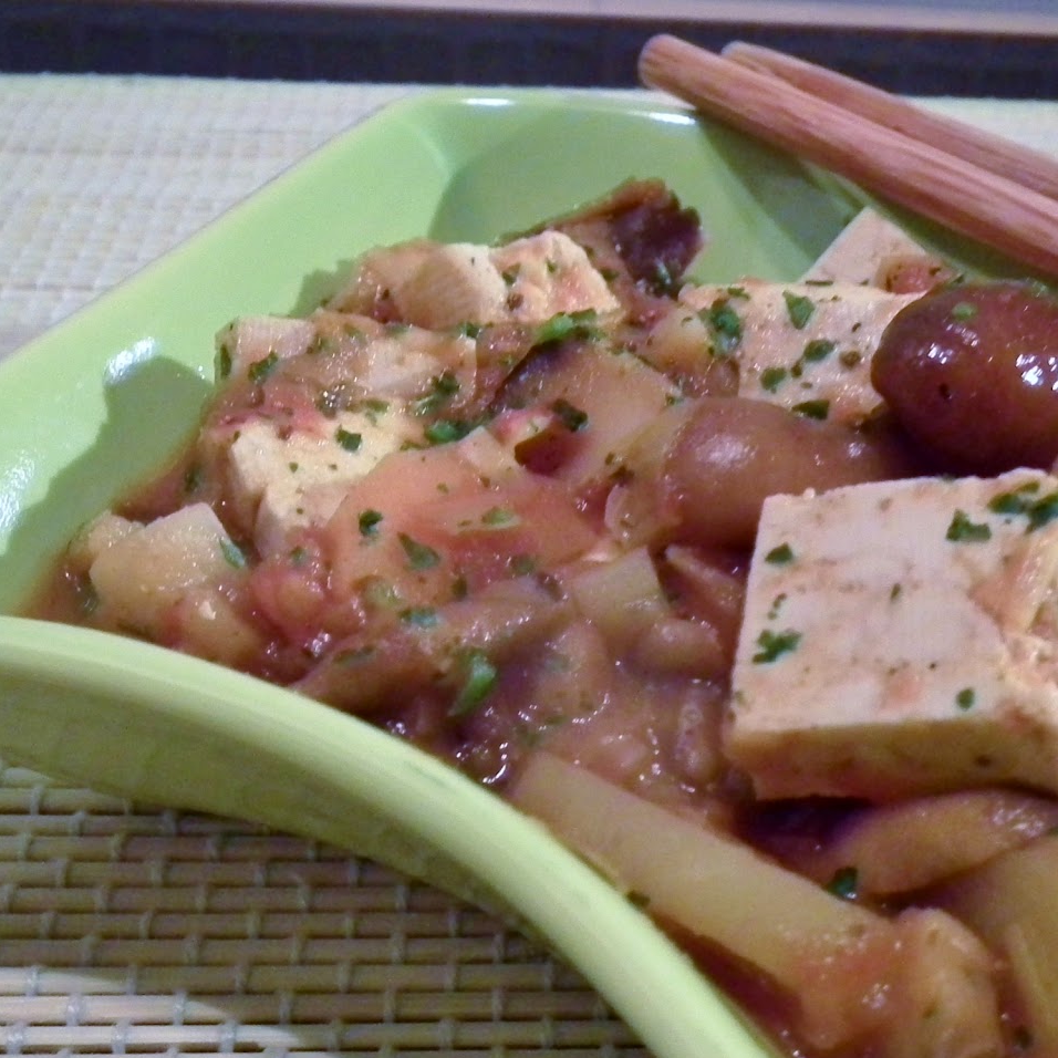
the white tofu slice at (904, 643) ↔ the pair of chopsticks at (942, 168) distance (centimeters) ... 11
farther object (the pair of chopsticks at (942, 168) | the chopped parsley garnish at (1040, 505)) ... pair of chopsticks
